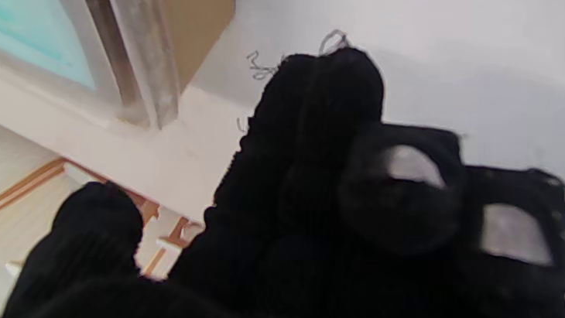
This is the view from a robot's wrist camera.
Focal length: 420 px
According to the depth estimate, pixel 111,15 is 123 millimeters from the camera.
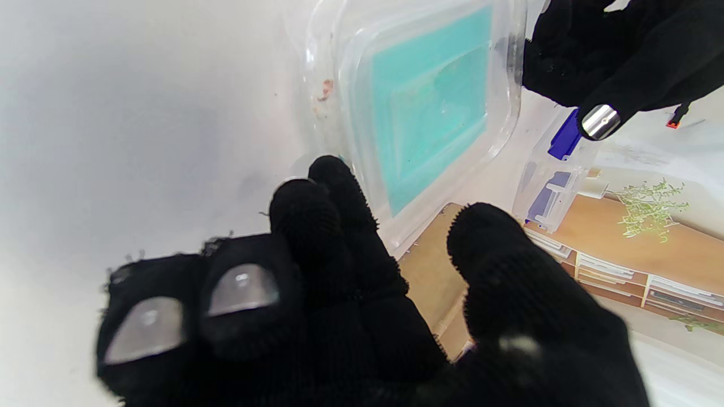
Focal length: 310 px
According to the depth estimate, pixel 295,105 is 124 millimeters from the camera.
